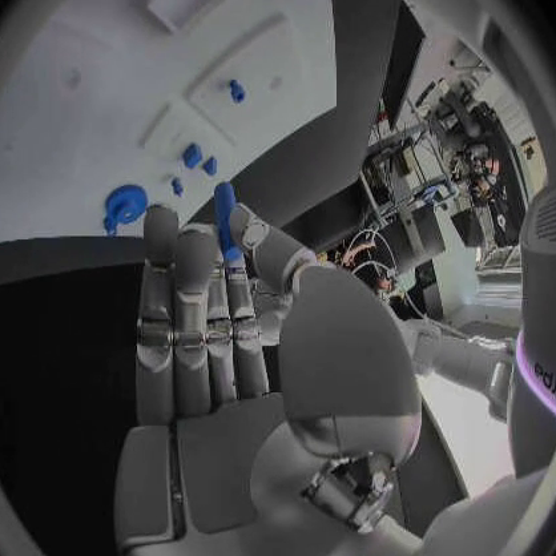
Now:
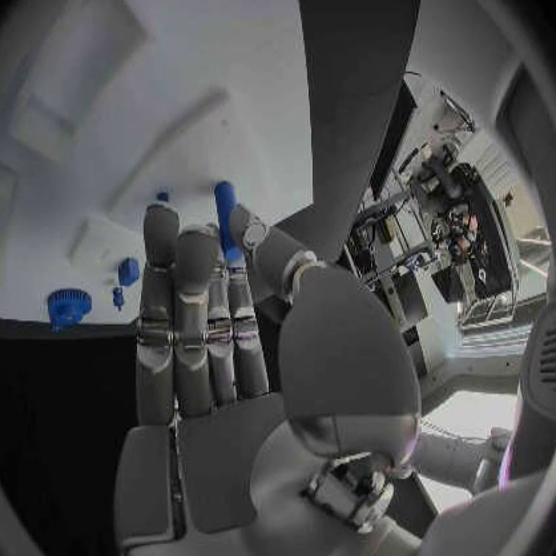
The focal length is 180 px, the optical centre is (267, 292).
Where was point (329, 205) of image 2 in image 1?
[349, 111]
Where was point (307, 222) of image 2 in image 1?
[332, 127]
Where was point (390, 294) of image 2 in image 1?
[408, 225]
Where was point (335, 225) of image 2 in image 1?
[355, 134]
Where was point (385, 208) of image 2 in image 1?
[401, 139]
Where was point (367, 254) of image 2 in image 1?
[385, 186]
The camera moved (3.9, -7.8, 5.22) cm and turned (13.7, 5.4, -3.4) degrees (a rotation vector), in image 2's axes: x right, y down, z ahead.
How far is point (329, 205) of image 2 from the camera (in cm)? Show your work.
Match in image 1: (349, 111)
Lens distortion: too large to triangulate
Estimated depth ≈ 25.1 cm
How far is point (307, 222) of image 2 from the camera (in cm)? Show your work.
Match in image 1: (332, 127)
Lens distortion: too large to triangulate
Estimated depth ≈ 27.5 cm
